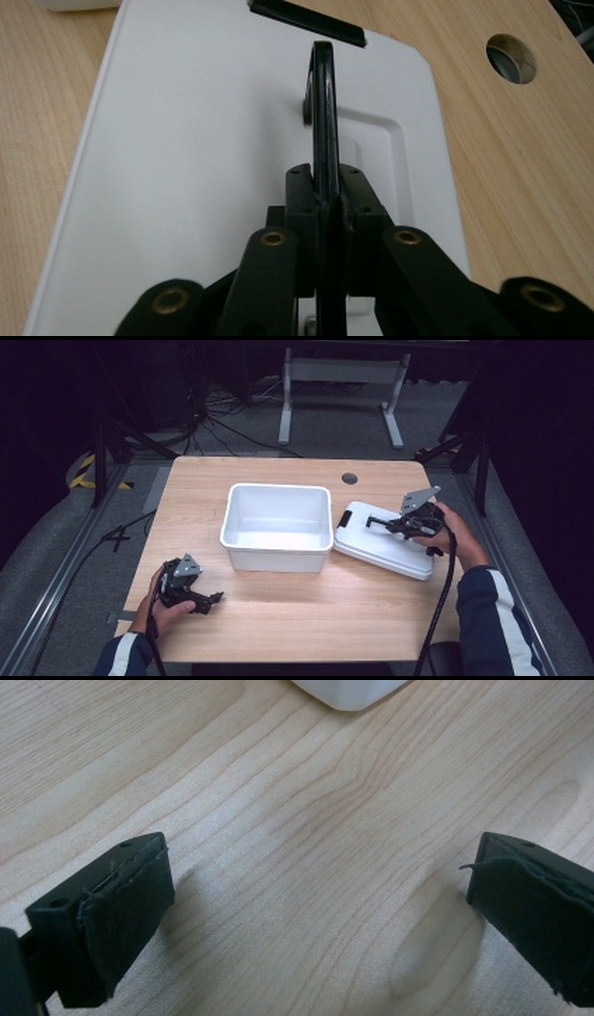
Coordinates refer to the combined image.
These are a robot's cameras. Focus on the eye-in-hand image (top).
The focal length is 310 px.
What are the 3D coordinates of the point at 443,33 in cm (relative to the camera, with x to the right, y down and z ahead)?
(12.0, -10.9, 24.8)

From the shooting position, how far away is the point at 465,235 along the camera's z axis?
198 mm

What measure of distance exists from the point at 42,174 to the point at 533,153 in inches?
12.64

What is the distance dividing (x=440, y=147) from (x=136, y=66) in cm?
17.1

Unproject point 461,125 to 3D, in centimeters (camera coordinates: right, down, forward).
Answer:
(12.2, -3.1, 22.4)

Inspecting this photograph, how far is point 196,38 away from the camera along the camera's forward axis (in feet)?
0.539

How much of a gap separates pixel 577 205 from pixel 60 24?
1.219 ft

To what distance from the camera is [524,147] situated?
230 mm

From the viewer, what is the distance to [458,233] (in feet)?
0.544

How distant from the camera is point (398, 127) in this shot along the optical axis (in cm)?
17.8

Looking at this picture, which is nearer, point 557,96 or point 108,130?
point 108,130

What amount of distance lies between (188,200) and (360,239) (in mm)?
77

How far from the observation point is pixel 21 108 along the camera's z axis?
0.164 metres

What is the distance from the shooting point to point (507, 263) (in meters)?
0.198

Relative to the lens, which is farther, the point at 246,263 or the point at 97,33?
the point at 97,33

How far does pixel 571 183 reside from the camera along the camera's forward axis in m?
0.230

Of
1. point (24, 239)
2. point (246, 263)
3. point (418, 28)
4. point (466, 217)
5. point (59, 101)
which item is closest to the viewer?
point (246, 263)

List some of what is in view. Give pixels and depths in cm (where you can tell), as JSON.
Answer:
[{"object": "thin black bar", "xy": [325, 200], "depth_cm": 9.0}, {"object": "black latch", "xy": [308, 21]}, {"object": "black handle", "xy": [322, 105]}]
